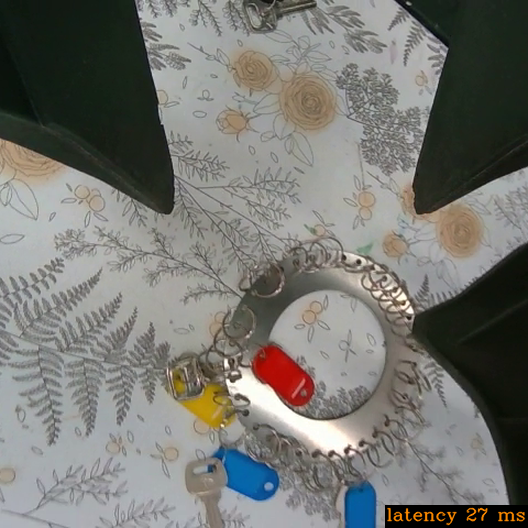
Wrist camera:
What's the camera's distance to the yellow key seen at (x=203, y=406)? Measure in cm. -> 26.5 cm
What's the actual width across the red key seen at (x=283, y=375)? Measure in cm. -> 2.2 cm
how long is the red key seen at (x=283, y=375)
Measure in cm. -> 4.8 cm
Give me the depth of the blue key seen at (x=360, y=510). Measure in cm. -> 28.8 cm
